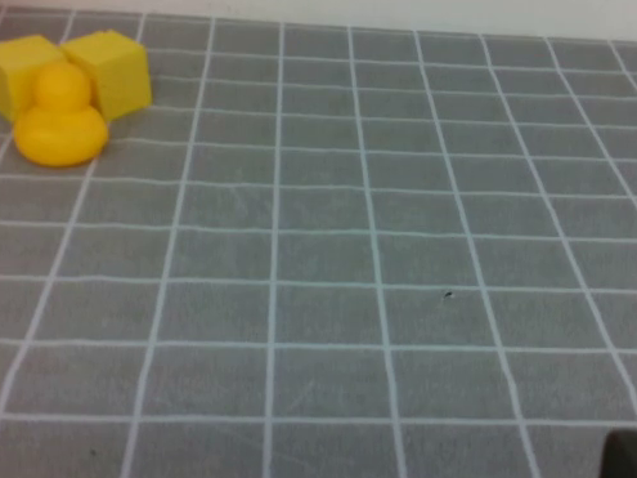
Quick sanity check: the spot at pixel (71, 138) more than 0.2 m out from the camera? yes
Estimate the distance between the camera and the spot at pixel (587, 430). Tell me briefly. Approximately 0.307 m.
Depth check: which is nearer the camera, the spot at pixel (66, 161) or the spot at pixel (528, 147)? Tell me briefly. Should be the spot at pixel (66, 161).
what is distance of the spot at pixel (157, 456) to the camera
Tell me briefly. The spot at pixel (157, 456) sits about 0.281 m away.
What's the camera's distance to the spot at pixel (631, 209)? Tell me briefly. 0.432 m from the camera.
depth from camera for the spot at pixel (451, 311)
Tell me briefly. Its depth is about 0.354 m.
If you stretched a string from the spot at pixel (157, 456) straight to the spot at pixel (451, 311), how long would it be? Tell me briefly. Around 0.147 m, point to point.
